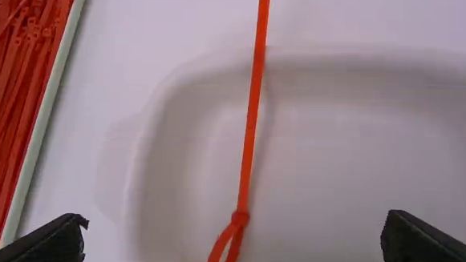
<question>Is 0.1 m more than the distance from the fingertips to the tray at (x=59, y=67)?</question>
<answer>No.</answer>
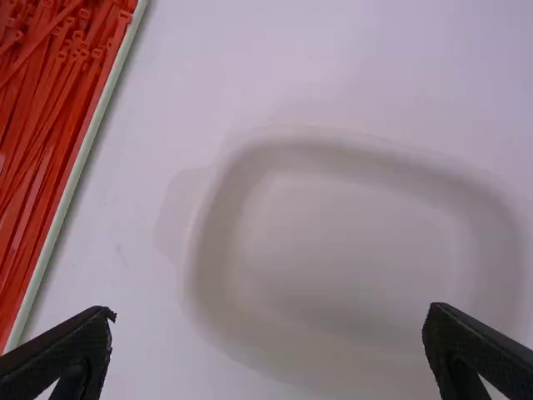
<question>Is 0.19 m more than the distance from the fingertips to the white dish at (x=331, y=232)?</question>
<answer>Yes.</answer>
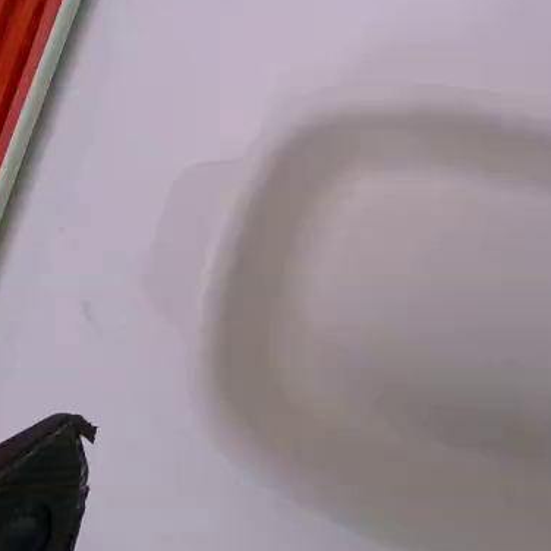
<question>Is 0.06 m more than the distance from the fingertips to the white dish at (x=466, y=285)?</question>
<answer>No.</answer>
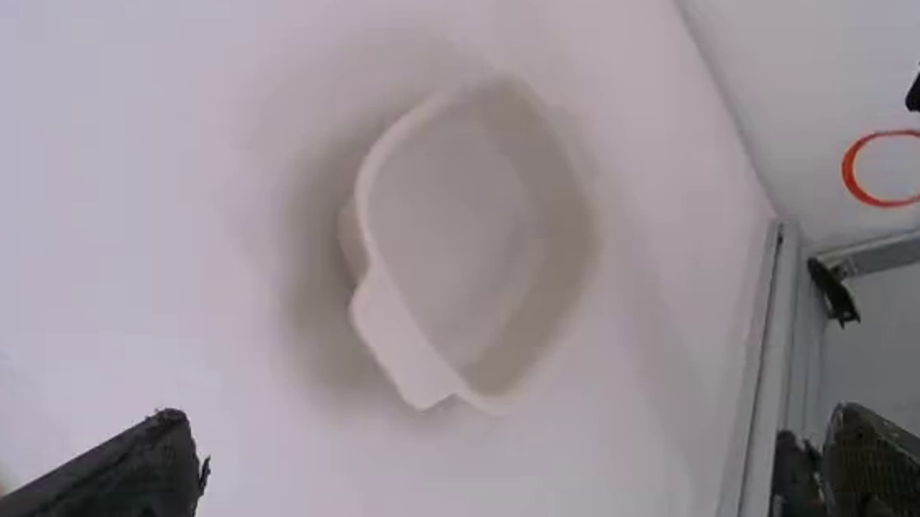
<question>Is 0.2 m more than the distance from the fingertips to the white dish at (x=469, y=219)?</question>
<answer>No.</answer>
